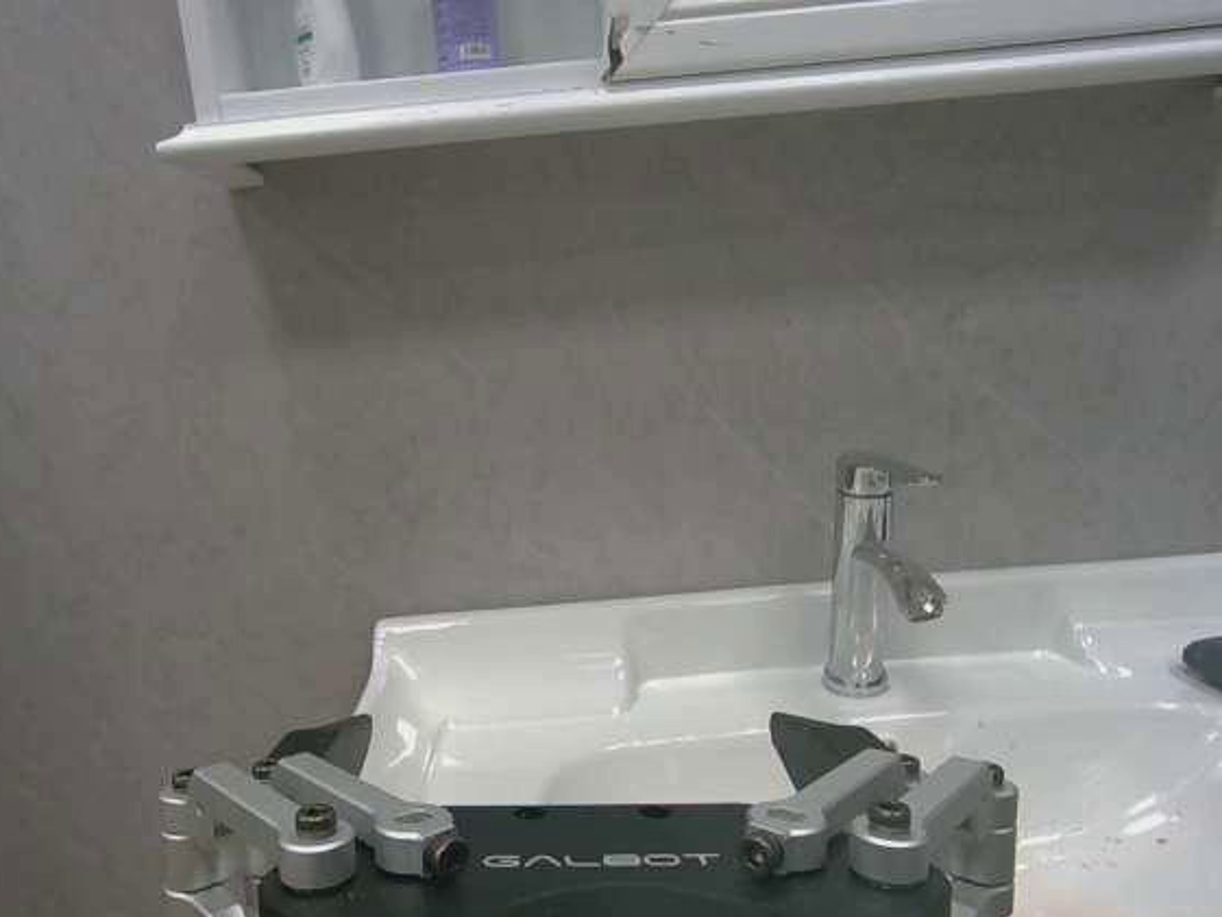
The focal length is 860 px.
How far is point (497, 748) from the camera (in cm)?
65.0
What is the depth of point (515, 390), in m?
0.70
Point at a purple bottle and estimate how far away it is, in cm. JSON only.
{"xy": [469, 42], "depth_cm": 57.0}
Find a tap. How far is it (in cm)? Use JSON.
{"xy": [865, 478], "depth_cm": 62.6}
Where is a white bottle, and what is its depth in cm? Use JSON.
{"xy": [323, 38], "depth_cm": 57.6}
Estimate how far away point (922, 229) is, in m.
0.67
